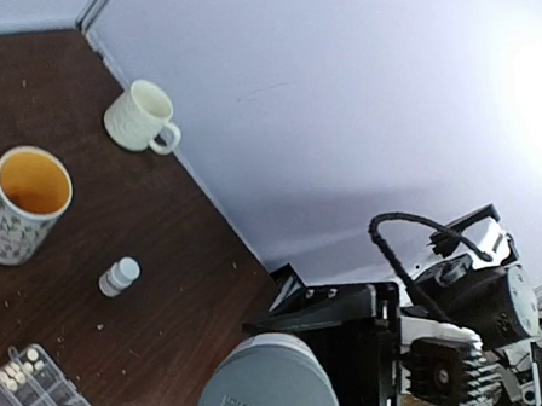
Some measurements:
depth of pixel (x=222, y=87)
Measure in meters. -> 0.767
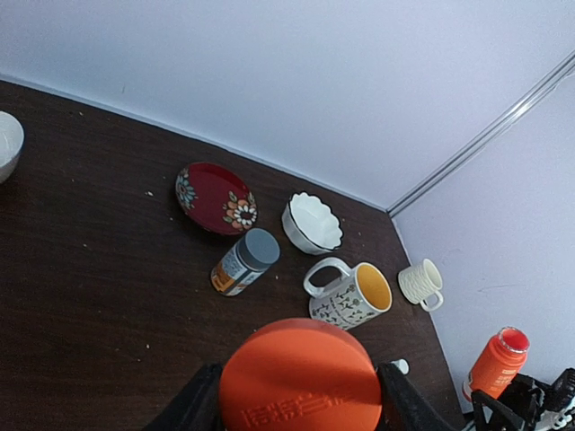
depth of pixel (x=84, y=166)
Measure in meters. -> 0.382
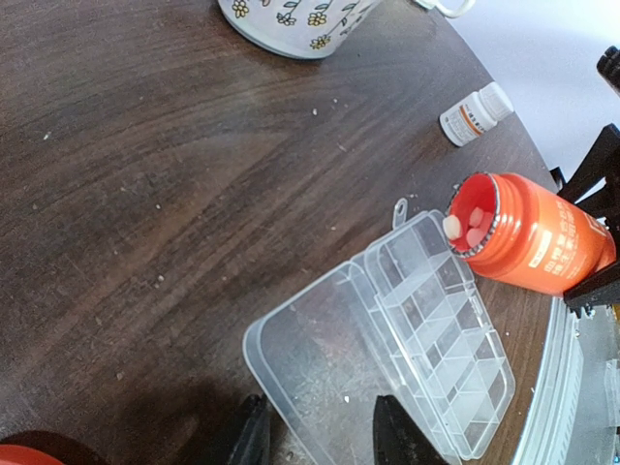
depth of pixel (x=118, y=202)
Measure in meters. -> 0.099
